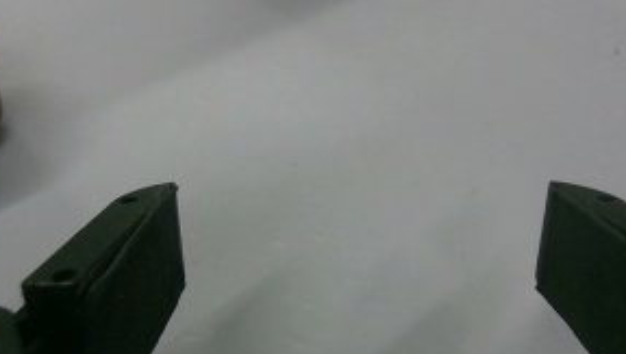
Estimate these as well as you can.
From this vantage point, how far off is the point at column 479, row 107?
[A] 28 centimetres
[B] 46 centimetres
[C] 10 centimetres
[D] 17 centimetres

[D] 17 centimetres

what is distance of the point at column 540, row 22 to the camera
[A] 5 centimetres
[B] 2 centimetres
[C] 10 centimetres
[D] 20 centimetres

[D] 20 centimetres

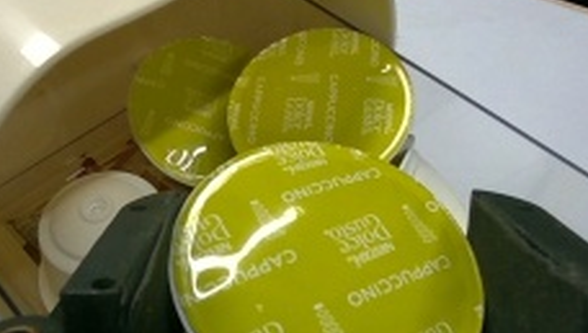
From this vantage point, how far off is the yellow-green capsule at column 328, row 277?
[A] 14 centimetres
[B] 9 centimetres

[B] 9 centimetres

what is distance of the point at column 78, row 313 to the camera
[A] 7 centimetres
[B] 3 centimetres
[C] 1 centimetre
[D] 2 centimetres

[A] 7 centimetres

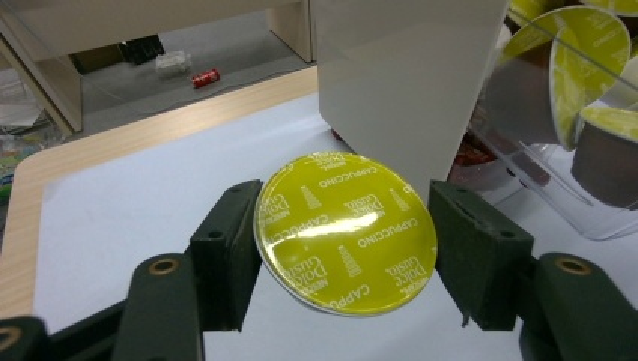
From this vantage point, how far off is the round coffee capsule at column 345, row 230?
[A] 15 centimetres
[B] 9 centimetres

[B] 9 centimetres

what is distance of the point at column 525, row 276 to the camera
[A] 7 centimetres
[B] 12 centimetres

[A] 7 centimetres

